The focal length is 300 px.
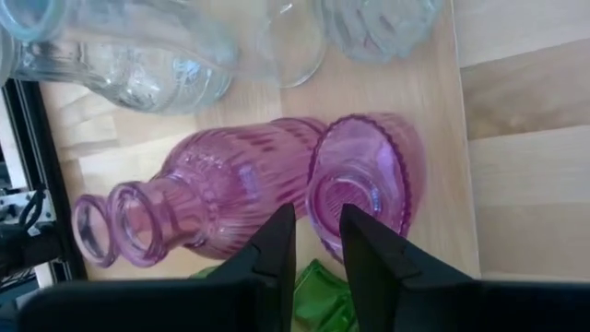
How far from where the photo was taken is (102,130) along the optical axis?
1.277ft

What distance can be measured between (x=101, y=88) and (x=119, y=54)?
2.4 centimetres

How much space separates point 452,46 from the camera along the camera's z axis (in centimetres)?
16.1

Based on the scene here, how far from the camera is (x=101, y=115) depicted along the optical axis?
0.384 m

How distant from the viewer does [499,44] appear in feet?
0.593

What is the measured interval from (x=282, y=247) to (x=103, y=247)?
0.121 m

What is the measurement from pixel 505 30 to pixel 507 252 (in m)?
0.141

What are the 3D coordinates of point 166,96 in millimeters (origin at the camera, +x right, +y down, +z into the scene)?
(-78, -42, 184)

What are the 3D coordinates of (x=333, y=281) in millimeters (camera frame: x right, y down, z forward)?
(29, 85, 218)

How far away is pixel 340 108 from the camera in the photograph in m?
0.192

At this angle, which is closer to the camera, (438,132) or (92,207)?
(92,207)

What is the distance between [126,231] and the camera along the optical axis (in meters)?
0.110

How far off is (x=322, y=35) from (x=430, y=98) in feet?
0.249

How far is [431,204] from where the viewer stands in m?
0.178

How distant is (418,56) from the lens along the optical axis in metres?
0.166

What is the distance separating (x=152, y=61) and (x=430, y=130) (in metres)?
0.162

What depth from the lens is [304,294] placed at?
0.221 metres

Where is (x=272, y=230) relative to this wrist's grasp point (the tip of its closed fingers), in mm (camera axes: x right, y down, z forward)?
(-16, -1, -30)

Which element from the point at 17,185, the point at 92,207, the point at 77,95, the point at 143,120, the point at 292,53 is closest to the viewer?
the point at 92,207

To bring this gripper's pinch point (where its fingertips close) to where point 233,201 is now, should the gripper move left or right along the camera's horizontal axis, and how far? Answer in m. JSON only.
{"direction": "left", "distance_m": 0.035}

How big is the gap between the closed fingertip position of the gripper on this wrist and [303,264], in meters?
0.132

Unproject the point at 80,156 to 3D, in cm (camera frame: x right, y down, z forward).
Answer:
(-30.6, -1.3, 42.7)

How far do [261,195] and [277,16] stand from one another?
0.131 meters

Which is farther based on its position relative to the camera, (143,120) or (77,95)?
(77,95)

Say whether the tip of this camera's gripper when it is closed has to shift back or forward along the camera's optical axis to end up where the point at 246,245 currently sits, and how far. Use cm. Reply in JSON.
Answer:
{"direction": "back", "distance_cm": 3.8}

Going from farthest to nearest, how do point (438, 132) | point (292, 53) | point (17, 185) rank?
point (17, 185), point (292, 53), point (438, 132)
